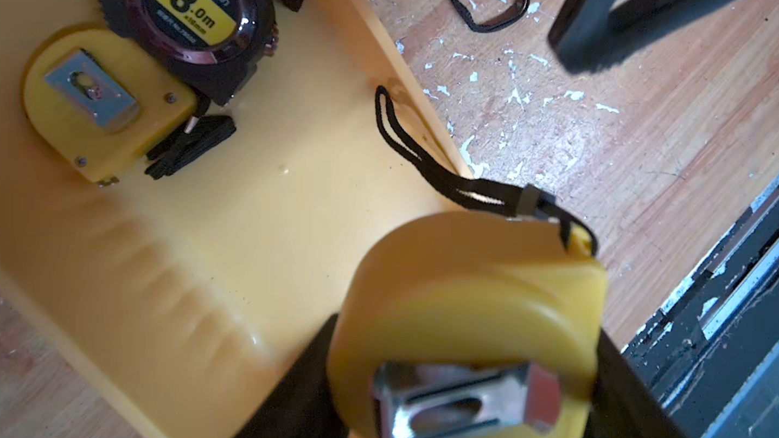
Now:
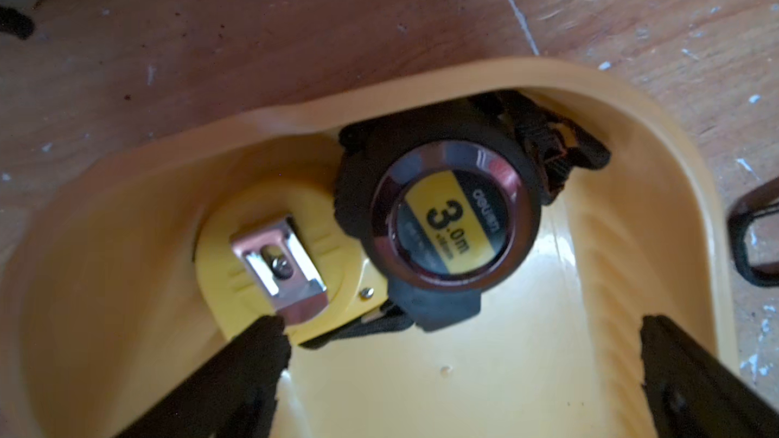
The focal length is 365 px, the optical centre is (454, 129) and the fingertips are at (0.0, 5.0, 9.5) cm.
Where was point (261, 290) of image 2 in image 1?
[85, 114]
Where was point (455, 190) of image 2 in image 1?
out of view
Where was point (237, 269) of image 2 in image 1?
[61, 103]
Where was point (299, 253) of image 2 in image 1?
[102, 76]
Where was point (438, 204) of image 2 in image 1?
out of view
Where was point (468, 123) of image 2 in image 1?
out of view
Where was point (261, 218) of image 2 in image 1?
[62, 55]
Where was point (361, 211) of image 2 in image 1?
[122, 13]
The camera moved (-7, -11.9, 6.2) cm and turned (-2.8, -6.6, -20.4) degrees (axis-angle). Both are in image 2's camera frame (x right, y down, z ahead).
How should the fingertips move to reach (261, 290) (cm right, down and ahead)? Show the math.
Match in image 1: (85, 114)
Lens distortion: small
Corrected for the turn = (85, 114) rotated by (2.8, 6.6, 20.4) degrees = (185, -11)
Shift in y = -11 - 290 = -301 px
Pixels from centre = -11 - 129 = -140 px
Depth = (focal length * move down - pixels from centre * move ahead) / shift = (365 * (-11.9) - (-140) * 6.2) / (-301) = (-4343.5 - (-868)) / (-301) = -3475.5 / (-301) = 11.5 cm
Right of the camera ≈ -6.1 cm
Down from the camera ≈ 4.8 cm
From the fingertips = (right, down, depth) - fingertips = (-6.1, 4.8, 11.5) - (0.0, 5.0, 9.5) = (-6.1, -0.2, 2.0) cm
Would the fingertips close on that exact spot? no
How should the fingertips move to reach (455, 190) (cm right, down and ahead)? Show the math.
Match in image 1: out of view, so can't triangulate
Depth by eye ≈ 10.3 cm
Right of the camera = (x - centre x) * depth / focal length = (455 - 454) * 10.3 / 365 = 0.0 cm
Down from the camera = (y - centre y) * depth / focal length = (190 - 129) * 10.3 / 365 = 1.7 cm
From the fingertips = (right, down, depth) - fingertips = (0.0, 1.7, 10.3) - (0.0, 5.0, 9.5) = (0.0, -3.3, 0.8) cm
Would the fingertips close on that exact spot? no
